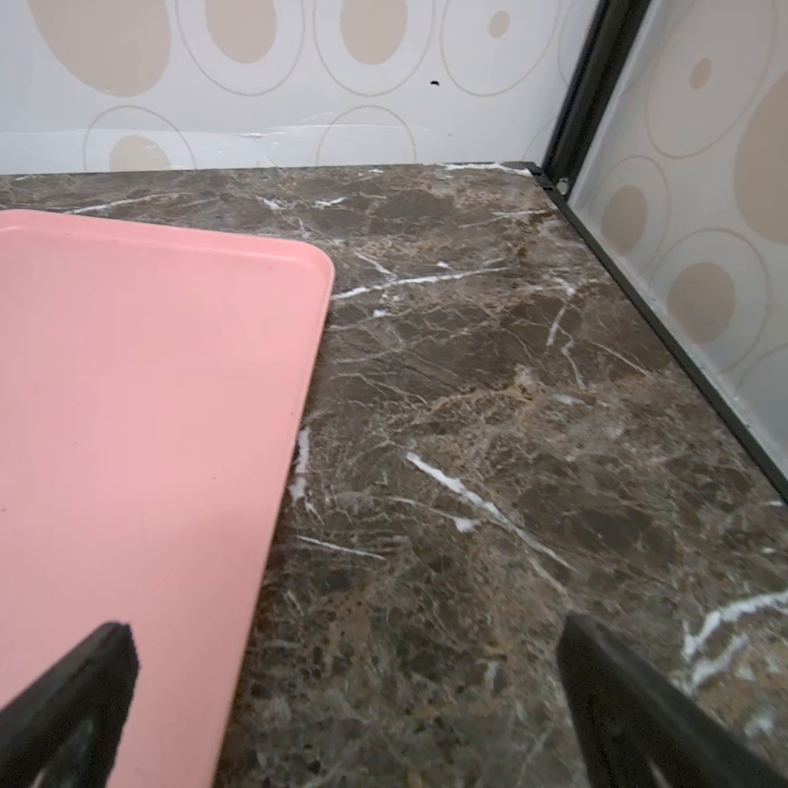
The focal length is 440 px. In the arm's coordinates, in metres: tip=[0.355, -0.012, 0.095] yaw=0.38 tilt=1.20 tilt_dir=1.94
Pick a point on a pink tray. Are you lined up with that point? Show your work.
Pink tray: pixel (4, 471)
Where the gripper would land, going straight down: (337, 709)
Error right in the picture ≈ -0.157 m
Error up in the picture ≈ 0.087 m
Picture right, in the arm's axes = (cos(yaw), sin(yaw)) = (cos(0.38), sin(0.38)) = (0.929, 0.371)
Picture up, in the arm's axes = (-sin(yaw), cos(yaw)) = (-0.371, 0.929)
Move = error right * picture right + error up * picture up = -0.157 * (0.929, 0.371) + 0.087 * (-0.371, 0.929) = (-0.178, 0.023) m
New position = tip + move = (0.355, -0.012) + (-0.178, 0.023) = (0.177, 0.011) m
Distance to move = sqrt((-0.178)^2 + 0.023^2) = 0.179 m
Lined up (within 0.02 m)? 0.179 >= 0.02, so no
